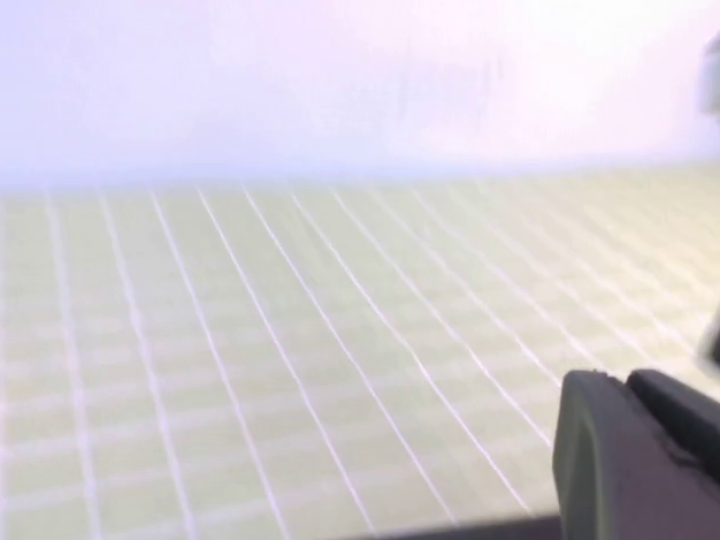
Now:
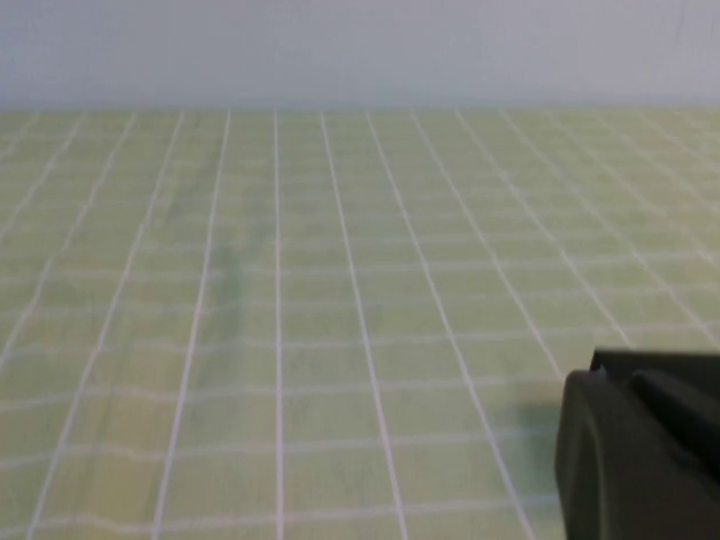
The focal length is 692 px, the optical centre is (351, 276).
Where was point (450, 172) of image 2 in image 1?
[194, 286]
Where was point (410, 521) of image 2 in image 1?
out of view
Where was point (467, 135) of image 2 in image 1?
[214, 235]
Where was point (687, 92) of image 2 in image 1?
[416, 175]
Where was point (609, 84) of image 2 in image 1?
[347, 172]
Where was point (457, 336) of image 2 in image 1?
[191, 511]
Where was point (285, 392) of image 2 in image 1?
out of view
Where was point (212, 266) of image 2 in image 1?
out of view
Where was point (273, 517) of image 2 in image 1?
out of view
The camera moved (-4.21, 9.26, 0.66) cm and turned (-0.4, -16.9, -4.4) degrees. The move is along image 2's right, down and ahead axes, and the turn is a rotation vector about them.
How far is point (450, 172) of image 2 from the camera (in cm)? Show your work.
Same point in image 1: (194, 286)
Lens distortion: small
Corrected for the turn = (194, 286) rotated by (0.4, 16.9, 4.4) degrees = (401, 277)
Disparity in y = 277 - 172 = 105 px
Pixels from centre = 277 - 276 = 1 px
Depth = (focal length * move down - pixels from centre * move ahead) / disparity = (692 * 9.26 - 1 * 0.66) / 105 = (6407.92 - 0.66) / 105 = 6407.26 / 105 = 61.0 cm
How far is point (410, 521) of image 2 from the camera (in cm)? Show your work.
Same point in image 1: out of view, so can't triangulate
Estimated depth ≈ 28.8 cm
